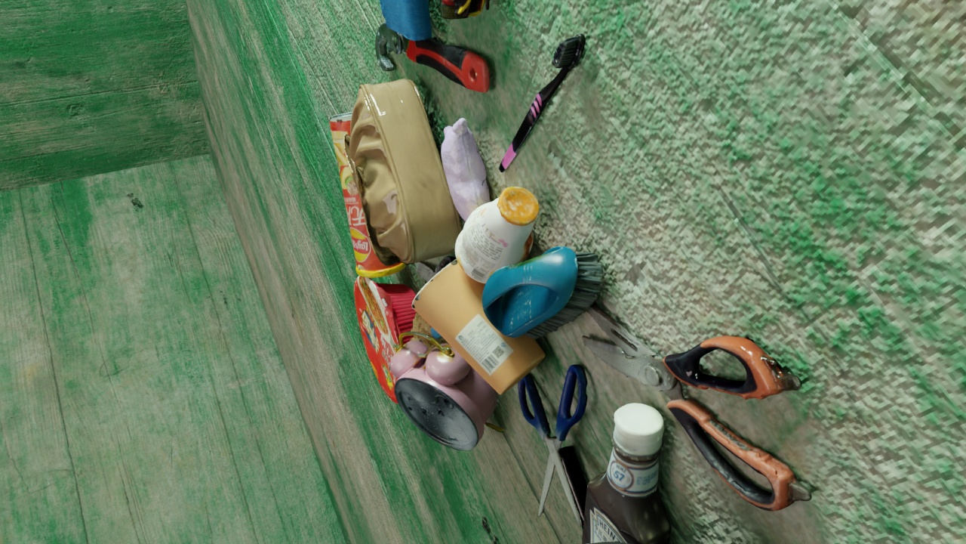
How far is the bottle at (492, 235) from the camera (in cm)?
61.2
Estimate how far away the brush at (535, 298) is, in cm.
57.4
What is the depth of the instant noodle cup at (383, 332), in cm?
99.6
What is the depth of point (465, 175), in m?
0.658
